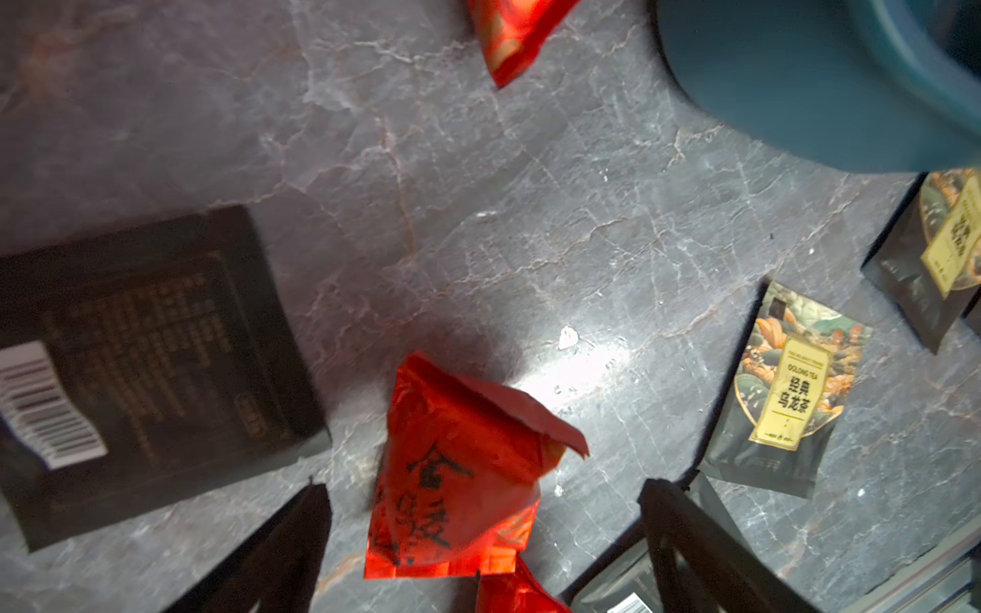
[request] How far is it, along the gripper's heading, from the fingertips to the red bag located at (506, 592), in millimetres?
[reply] That'd be 6 mm.
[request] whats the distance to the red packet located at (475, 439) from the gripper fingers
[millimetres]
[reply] Roughly 24 mm.
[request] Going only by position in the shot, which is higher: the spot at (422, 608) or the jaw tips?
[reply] In the shot, the jaw tips appear higher than the spot at (422, 608).
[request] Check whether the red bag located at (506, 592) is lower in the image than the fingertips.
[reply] Yes.
